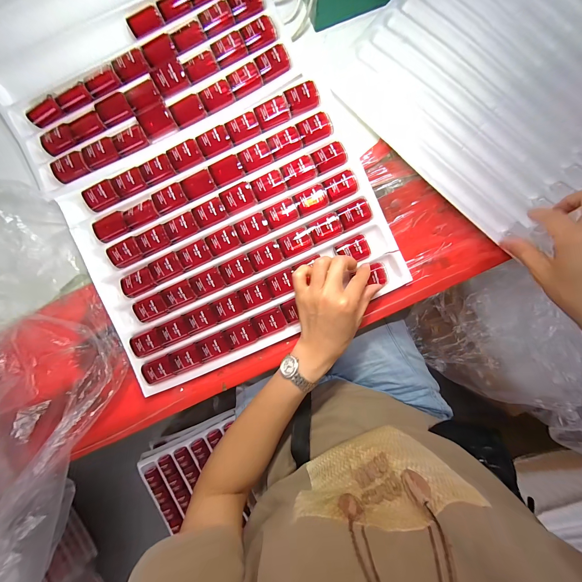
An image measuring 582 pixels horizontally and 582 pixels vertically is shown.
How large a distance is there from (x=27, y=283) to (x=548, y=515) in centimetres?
110.4

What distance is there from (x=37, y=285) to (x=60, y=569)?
1.376 metres

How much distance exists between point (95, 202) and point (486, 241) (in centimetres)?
51.9

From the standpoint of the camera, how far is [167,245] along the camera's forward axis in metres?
0.328

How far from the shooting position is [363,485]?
243mm

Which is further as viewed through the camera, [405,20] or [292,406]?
[405,20]

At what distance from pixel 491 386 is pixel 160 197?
0.833 meters

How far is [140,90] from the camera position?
326 mm

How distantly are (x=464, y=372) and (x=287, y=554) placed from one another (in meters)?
0.660

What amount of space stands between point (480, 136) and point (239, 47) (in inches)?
13.07

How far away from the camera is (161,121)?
12.92 inches

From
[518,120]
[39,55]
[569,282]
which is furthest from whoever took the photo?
[39,55]

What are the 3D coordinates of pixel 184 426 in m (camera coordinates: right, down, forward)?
(-0.277, 0.352, 0.640)

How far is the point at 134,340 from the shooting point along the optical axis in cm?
33.5

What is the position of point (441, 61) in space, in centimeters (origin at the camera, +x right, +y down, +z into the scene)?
(19.6, -29.9, 32.0)

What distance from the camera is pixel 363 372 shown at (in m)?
0.391

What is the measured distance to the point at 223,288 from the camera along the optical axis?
13.13 inches

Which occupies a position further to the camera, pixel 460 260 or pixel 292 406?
pixel 460 260

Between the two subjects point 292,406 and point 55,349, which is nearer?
point 292,406

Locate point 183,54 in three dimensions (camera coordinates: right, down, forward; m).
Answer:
(-0.142, -0.312, 0.325)

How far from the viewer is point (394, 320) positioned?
0.395 metres

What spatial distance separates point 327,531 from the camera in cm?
19.1

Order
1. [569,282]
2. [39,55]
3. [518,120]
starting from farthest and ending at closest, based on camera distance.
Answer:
[39,55]
[518,120]
[569,282]
